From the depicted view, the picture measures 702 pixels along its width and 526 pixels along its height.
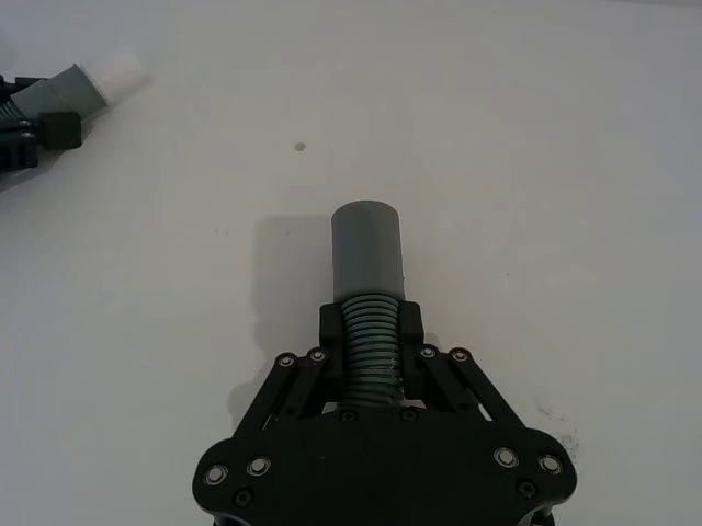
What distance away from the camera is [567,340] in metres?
0.174

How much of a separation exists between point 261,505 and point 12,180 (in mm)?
221

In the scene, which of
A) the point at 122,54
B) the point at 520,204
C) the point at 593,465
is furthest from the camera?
the point at 122,54

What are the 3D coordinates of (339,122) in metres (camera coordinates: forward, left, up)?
(0.226, 0.007, 0.074)

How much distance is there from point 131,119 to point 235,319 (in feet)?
0.446

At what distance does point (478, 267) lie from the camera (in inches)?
7.40

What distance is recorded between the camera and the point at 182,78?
24.8 cm

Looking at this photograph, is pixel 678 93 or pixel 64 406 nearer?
pixel 64 406

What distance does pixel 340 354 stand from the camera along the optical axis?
6.10 inches

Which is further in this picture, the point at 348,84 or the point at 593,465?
the point at 348,84

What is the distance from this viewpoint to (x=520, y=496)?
96 millimetres

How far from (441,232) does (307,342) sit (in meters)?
0.077

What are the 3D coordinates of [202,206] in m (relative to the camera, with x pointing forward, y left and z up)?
(0.207, 0.073, 0.027)

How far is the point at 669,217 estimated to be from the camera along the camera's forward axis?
195 mm

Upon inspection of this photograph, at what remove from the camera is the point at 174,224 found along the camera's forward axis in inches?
8.00

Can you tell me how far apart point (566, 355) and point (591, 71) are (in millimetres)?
162

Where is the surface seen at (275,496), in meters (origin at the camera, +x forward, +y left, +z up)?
(0.097, 0.018, -0.053)

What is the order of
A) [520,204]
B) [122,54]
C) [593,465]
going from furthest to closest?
[122,54], [520,204], [593,465]

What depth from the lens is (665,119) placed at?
0.716 feet

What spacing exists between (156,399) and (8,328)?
7.7cm

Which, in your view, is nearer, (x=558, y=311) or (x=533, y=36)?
(x=558, y=311)

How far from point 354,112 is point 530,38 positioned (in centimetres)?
11.5

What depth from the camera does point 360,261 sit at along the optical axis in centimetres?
17.0
